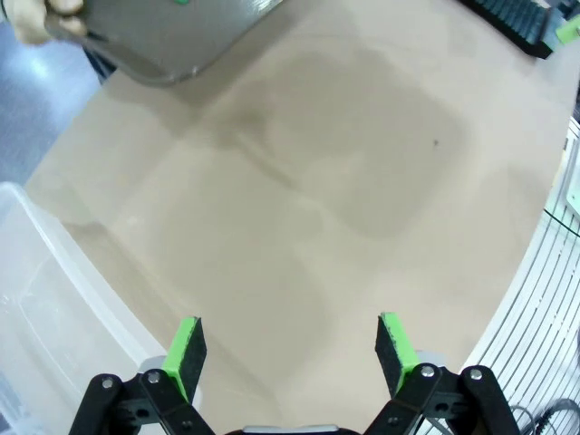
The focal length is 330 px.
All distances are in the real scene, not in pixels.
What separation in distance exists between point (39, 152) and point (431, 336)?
5.786 ft

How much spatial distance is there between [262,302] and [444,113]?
1.058 feet

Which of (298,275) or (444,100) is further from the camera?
(444,100)

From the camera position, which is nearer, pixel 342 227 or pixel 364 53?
pixel 342 227

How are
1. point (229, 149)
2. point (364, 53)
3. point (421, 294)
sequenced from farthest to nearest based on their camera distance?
point (364, 53) → point (229, 149) → point (421, 294)

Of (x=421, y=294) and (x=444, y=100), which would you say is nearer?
(x=421, y=294)

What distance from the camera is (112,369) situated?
314 millimetres

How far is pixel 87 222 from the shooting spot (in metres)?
0.346

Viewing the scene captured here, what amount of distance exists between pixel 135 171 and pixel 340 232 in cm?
24.8

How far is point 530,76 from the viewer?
39.6 cm

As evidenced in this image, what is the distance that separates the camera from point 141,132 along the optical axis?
366 millimetres

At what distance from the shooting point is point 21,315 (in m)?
0.320

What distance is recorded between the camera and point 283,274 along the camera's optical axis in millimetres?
339

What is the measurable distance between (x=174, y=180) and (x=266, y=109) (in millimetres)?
136

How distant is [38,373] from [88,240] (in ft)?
0.672

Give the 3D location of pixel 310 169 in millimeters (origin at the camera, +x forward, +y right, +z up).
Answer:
(360, 22, 58)

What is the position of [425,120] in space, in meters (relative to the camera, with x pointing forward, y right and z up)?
(0.373, 0.170, 0.127)

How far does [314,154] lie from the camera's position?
1.190 feet

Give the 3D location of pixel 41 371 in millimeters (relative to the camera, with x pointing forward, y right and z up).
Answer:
(308, -328, -197)

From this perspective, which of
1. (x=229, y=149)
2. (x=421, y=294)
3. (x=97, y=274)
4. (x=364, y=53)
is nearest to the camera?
(x=97, y=274)

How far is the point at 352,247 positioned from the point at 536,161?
1.017 feet

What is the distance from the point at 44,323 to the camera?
0.321 m

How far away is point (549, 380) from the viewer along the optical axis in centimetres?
43.7
